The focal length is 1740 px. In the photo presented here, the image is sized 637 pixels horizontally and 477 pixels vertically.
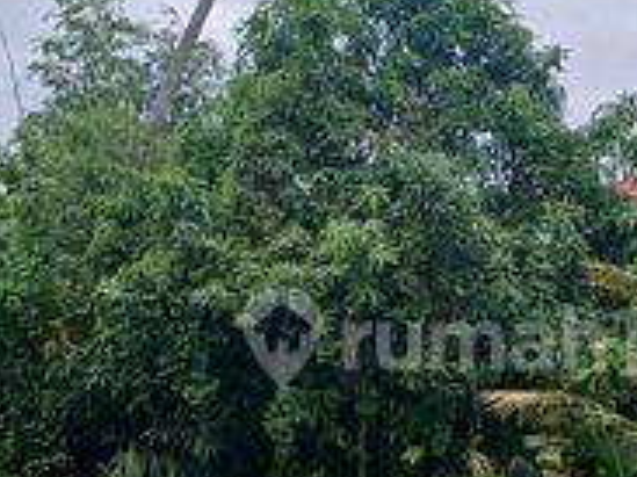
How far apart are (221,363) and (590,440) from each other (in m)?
2.16

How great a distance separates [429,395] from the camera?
975 centimetres

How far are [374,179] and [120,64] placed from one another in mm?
6783

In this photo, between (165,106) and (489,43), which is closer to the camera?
(489,43)

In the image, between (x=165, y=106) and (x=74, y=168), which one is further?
(x=165, y=106)

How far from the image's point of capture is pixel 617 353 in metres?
9.69

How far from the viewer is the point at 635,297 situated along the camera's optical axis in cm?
999

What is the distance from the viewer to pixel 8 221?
10558 mm

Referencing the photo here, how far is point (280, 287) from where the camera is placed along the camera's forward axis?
9.17m

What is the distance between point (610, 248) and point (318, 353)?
237 centimetres

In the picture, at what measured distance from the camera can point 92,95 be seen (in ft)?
50.7

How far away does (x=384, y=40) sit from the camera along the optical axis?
10709mm

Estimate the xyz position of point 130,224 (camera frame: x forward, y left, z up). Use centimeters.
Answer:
(996, 104, 7)

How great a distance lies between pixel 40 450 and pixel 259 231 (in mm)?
1857

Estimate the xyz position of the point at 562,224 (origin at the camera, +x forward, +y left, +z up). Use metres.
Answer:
(10.25, -1.45, 0.08)

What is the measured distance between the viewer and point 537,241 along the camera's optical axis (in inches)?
397

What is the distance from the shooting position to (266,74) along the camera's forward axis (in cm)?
1039

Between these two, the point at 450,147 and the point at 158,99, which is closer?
the point at 450,147

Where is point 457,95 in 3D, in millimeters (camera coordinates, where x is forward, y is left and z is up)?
(10542, -850, 861)

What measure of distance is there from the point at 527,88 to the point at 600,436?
2339 mm

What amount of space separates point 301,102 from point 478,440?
221cm
